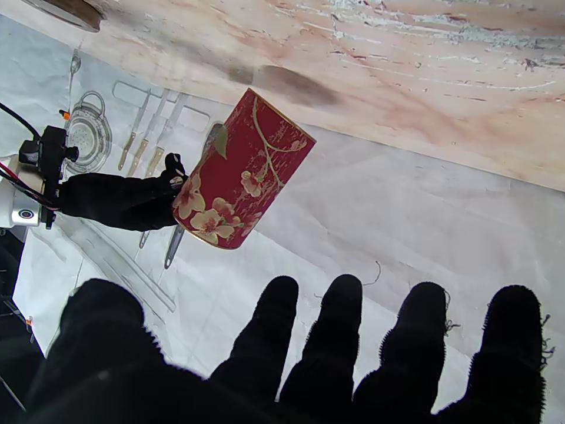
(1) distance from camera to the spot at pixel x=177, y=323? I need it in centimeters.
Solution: 71.5
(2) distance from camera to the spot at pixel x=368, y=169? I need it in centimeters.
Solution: 53.8
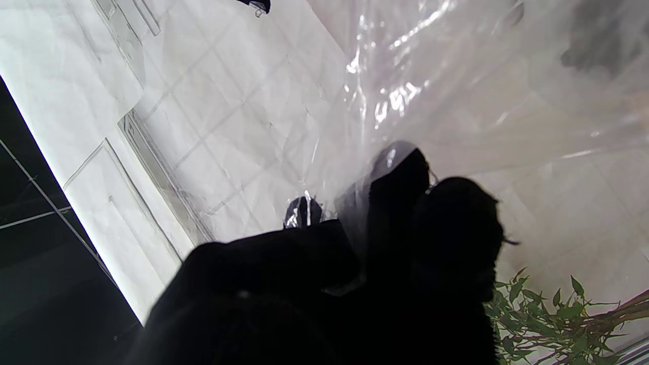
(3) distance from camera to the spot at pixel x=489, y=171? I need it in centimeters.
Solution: 40.0
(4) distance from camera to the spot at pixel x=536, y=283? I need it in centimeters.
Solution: 39.4
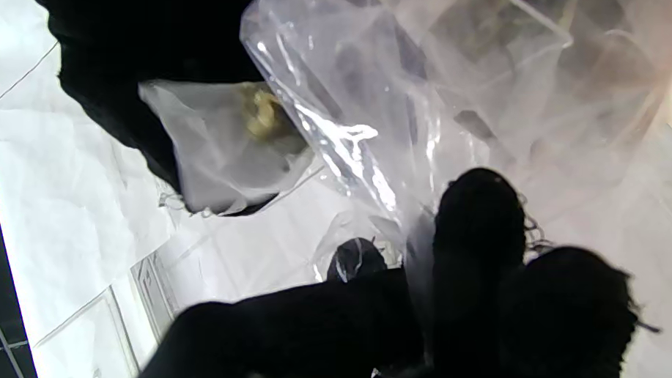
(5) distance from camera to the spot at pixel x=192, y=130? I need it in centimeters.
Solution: 13.9
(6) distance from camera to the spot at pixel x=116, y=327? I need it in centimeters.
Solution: 60.6
